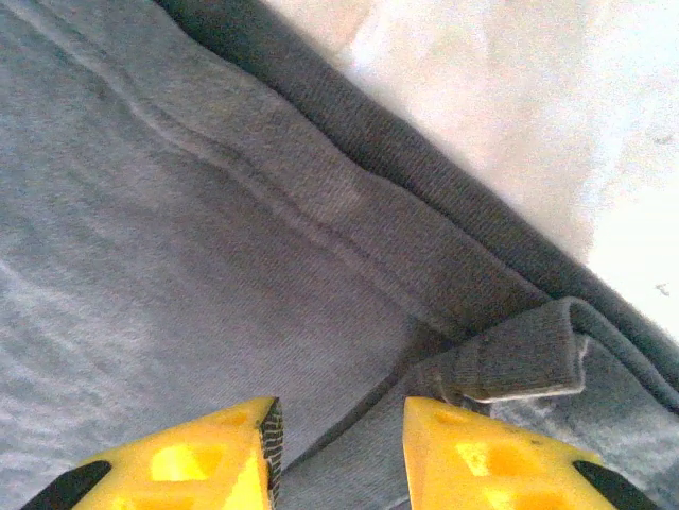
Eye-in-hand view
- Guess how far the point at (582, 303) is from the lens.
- 7.9 cm
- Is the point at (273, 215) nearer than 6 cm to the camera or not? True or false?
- false
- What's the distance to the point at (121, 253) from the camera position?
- 11.6 cm
